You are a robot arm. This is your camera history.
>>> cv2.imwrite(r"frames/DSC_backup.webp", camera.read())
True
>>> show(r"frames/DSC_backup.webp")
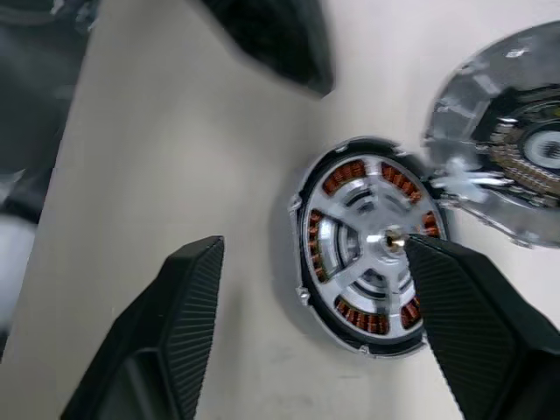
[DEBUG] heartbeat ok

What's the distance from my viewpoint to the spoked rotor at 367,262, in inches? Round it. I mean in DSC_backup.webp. 6 inches
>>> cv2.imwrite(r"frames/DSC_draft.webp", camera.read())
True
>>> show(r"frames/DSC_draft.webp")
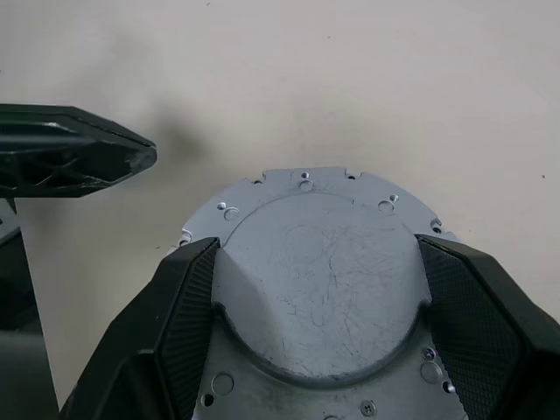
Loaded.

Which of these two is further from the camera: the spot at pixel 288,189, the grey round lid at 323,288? The spot at pixel 288,189
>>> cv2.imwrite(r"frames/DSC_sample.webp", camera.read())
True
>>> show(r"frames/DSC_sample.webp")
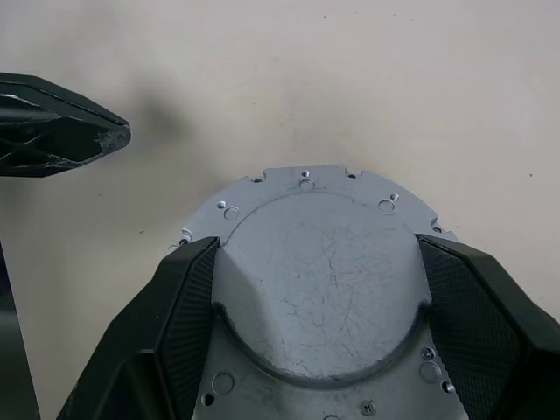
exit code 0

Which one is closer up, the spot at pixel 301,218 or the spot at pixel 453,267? The spot at pixel 453,267
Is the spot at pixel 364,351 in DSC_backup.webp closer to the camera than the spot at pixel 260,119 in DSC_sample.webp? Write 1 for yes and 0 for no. 1
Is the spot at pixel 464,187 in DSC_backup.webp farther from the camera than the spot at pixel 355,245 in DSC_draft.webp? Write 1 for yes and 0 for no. 1
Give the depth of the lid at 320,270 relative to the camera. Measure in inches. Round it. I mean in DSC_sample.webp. 4 inches
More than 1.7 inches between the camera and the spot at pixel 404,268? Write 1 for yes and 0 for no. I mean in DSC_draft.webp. 1
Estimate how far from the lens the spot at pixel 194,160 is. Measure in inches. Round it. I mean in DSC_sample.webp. 6 inches
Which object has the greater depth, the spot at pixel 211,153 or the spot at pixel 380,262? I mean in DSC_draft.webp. The spot at pixel 211,153
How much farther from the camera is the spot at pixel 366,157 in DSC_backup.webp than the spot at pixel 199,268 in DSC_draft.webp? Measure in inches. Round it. 3 inches
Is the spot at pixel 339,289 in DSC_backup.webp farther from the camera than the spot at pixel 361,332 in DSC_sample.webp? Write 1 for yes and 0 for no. 1
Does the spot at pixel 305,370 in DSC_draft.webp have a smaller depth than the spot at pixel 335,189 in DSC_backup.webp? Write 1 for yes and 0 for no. 1
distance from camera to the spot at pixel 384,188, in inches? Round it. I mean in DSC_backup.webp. 6 inches
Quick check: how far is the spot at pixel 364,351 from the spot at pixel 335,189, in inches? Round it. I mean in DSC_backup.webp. 3 inches
